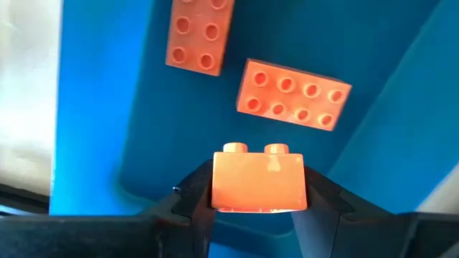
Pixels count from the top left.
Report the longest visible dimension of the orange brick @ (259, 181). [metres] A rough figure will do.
0.03 m
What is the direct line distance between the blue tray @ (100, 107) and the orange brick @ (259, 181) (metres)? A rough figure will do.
0.11 m
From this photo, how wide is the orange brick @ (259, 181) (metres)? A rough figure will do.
0.02 m
